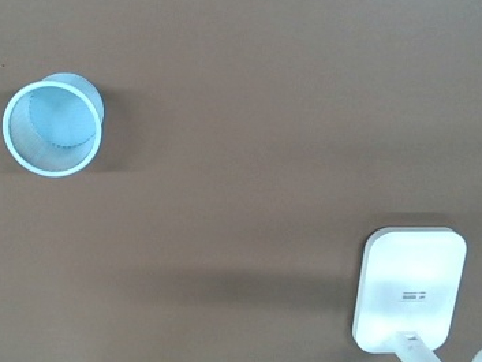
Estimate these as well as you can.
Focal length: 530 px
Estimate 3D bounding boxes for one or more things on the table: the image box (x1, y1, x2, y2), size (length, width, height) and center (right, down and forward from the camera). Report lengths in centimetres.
light blue cup: [3, 72, 104, 178]; [9.5, 9.0, 9.1]; [-17.8, -5.9, 51.3] cm

